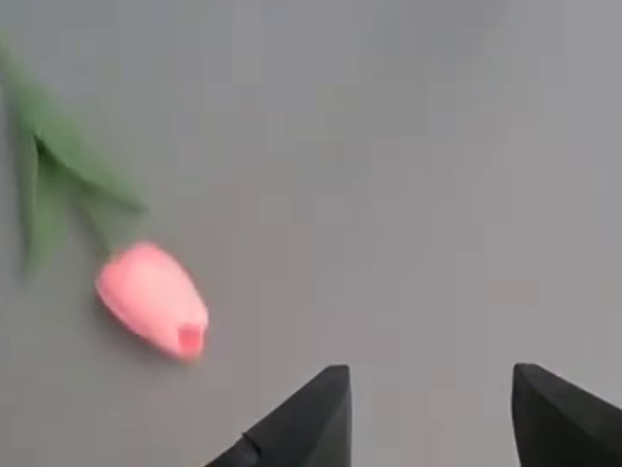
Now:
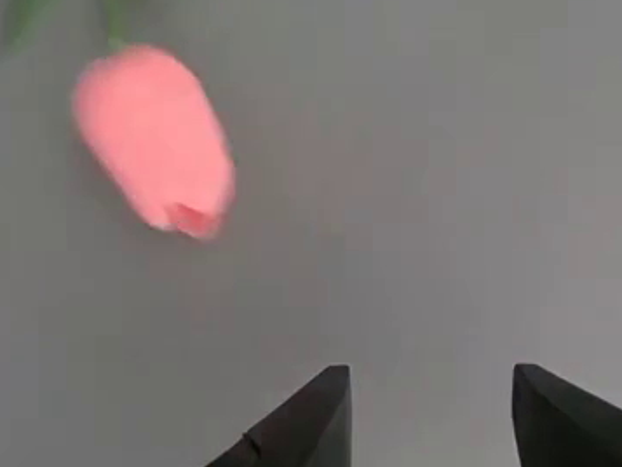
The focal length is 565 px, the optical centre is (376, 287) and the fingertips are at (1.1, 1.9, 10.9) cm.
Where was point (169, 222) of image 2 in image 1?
[178, 340]
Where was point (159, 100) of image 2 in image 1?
[160, 266]
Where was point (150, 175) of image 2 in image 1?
[163, 309]
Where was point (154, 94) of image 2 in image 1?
[156, 264]
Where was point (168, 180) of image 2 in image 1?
[176, 309]
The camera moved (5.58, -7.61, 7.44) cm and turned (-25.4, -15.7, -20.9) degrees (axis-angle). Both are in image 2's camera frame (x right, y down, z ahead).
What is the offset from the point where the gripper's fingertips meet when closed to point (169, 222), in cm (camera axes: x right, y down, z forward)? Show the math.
In image 1: (178, 340)
Lens distortion: small
Without the rotation = (178, 340) rotated by (25.4, 15.7, 20.9) degrees = (372, 40)
Shift in x = 372 - 169 = 203 px
Pixels from centre = 372 - 376 = -4 px
Depth = (focal length * move right - pixels from centre * move ahead) / shift = (565 * 5.58 - (-4) * 7.44) / 203 = (3152.7 - (-29.76)) / 203 = 3182.46 / 203 = 15.7 cm
Right of the camera = (x - centre x) * depth / focal length = (169 - 376) * 15.7 / 565 = -5.8 cm
Down from the camera = (y - centre y) * depth / focal length = (222 - 287) * 15.7 / 565 = -1.8 cm
From the fingertips = (right, down, depth) - fingertips = (-5.8, -1.8, 15.7) - (1.1, 1.9, 10.9) = (-6.9, -3.7, 4.8) cm
Is that point where the fingertips would close? no
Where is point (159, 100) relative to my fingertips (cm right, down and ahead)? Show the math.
In image 1: (160, 266)
Lens distortion: small
Without the rotation = (160, 266) rotated by (25.4, 15.7, 20.9) degrees = (376, -51)
Shift in x = 376 - 159 = 217 px
Pixels from centre = 376 - 376 = 0 px
Depth = (focal length * move right - pixels from centre * move ahead) / shift = (565 * 5.58 - 0 * 7.44) / 217 = (3152.7 - 0) / 217 = 3152.7 / 217 = 14.5 cm
Right of the camera = (x - centre x) * depth / focal length = (159 - 376) * 14.5 / 565 = -5.6 cm
Down from the camera = (y - centre y) * depth / focal length = (100 - 287) * 14.5 / 565 = -4.8 cm
From the fingertips = (right, down, depth) - fingertips = (-5.6, -4.8, 14.5) - (1.1, 1.9, 10.9) = (-6.7, -6.7, 3.6) cm
Is that point where the fingertips would close? no
